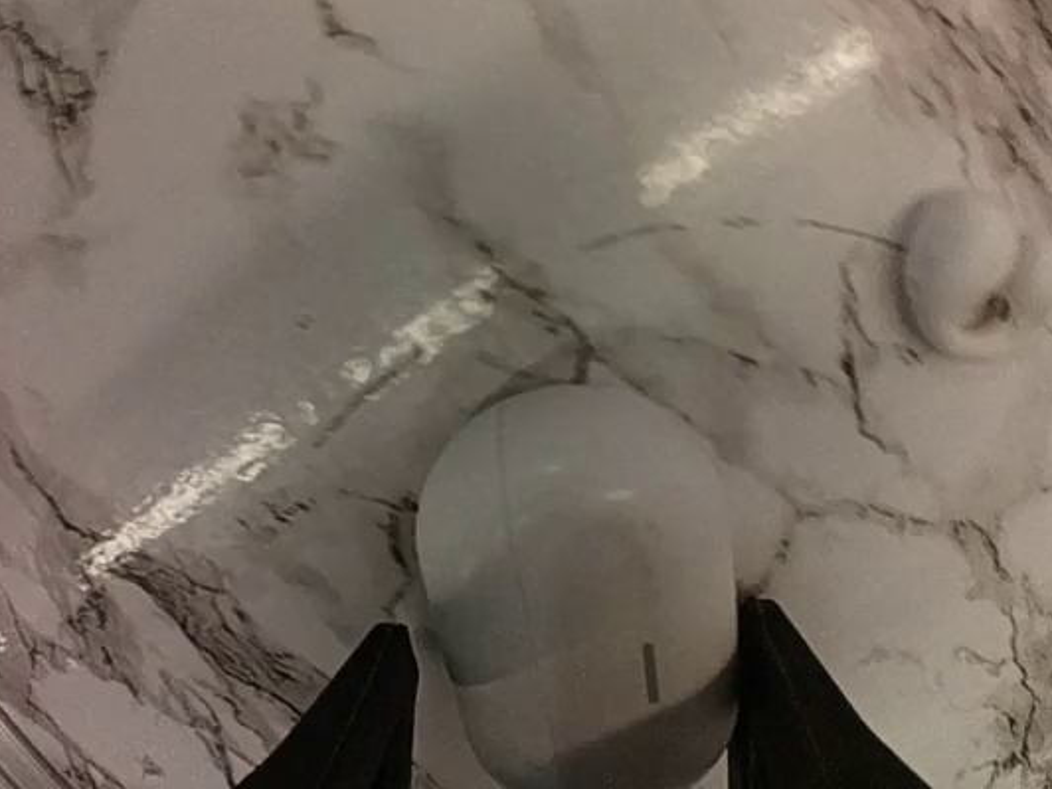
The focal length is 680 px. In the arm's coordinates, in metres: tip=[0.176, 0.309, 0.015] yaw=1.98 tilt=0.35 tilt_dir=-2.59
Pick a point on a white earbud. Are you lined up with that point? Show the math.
White earbud: pixel (985, 279)
Spot straight below the gripper: (545, 655)
Error right in the image ≈ 0.059 m
Error up in the image ≈ 0.057 m
Image right, in the arm's axes = (cos(yaw), sin(yaw)) = (cos(1.98), sin(1.98)) = (-0.398, 0.917)
Image up, in the arm's axes = (-sin(yaw), cos(yaw)) = (-0.917, -0.398)
Move = error right · image right + error up · image up = 0.059 · (-0.398, 0.917) + 0.057 · (-0.917, -0.398) = (-0.076, 0.031) m
Goal = tip + move = (0.176, 0.309) + (-0.076, 0.031) = (0.100, 0.340) m
Length of the move = √((-0.076)² + 0.031²) = 0.082 m
Lined up (within 0.02 m)? 0.082 ≥ 0.02, so no
